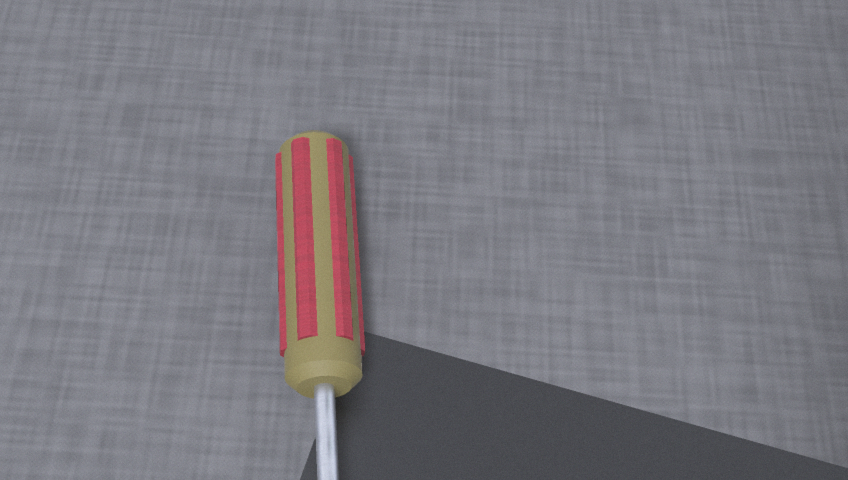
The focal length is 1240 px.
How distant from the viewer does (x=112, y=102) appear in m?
0.384

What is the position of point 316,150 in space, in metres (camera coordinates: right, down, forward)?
(-0.030, -0.025, 0.352)

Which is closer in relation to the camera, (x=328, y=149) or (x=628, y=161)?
(x=328, y=149)

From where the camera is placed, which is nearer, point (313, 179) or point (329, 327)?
point (329, 327)

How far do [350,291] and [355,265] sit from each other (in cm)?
1.2

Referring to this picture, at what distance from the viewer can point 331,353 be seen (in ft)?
1.047

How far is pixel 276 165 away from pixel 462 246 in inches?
2.31

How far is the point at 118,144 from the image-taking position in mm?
376

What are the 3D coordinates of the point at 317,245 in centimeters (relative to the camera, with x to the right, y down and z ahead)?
(-2.9, 0.1, 33.6)

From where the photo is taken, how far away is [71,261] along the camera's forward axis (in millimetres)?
354

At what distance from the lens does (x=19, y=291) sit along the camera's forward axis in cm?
34.8

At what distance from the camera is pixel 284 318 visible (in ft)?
1.085

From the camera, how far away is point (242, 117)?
0.383m

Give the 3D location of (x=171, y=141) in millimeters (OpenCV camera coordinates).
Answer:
(-77, -30, 377)

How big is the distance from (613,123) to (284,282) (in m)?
0.121

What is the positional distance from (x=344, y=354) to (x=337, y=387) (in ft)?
0.034

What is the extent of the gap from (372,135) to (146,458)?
0.395 ft

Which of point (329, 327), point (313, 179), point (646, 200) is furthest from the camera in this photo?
point (646, 200)

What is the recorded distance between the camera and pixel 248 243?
360 mm

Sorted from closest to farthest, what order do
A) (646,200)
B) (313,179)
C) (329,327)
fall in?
(329,327) < (313,179) < (646,200)

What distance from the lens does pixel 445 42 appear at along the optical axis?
40.3 cm

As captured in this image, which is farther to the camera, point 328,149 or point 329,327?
point 328,149

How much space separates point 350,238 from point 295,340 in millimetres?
36
